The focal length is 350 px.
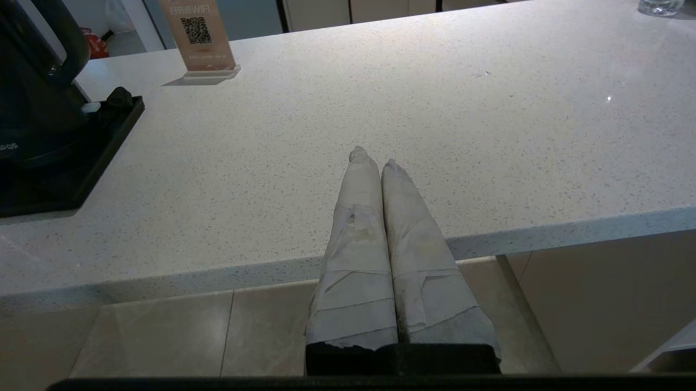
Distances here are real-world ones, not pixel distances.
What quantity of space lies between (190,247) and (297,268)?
110mm

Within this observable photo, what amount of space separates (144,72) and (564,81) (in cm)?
71.0

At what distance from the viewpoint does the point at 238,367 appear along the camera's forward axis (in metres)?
1.138

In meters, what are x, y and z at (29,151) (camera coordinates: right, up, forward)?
(-0.415, 0.062, 0.453)

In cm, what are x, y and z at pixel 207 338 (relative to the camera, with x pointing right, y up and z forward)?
(-49.3, -47.8, 121.8)

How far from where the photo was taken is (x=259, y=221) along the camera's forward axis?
14.21 inches

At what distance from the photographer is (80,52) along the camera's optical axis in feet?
1.444

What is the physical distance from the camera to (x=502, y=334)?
1.107 m

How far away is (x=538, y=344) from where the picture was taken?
3.518 ft

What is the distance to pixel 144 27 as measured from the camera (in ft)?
5.842

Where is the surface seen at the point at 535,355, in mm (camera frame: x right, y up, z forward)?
(549, -465, 1051)

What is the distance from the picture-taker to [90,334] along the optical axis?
1264 mm

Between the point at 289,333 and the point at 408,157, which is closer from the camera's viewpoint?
the point at 408,157

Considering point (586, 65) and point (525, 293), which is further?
point (525, 293)

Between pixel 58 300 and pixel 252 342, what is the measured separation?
936 mm

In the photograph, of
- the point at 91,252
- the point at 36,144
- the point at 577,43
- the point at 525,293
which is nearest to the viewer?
the point at 91,252

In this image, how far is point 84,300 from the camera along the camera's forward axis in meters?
0.343

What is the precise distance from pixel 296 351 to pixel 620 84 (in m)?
1.082

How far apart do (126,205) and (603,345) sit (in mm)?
967

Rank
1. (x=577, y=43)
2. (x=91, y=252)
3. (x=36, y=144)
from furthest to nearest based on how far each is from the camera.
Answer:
1. (x=577, y=43)
2. (x=36, y=144)
3. (x=91, y=252)

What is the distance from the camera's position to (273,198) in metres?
0.383

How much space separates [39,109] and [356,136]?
0.402 m

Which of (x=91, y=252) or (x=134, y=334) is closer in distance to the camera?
(x=91, y=252)
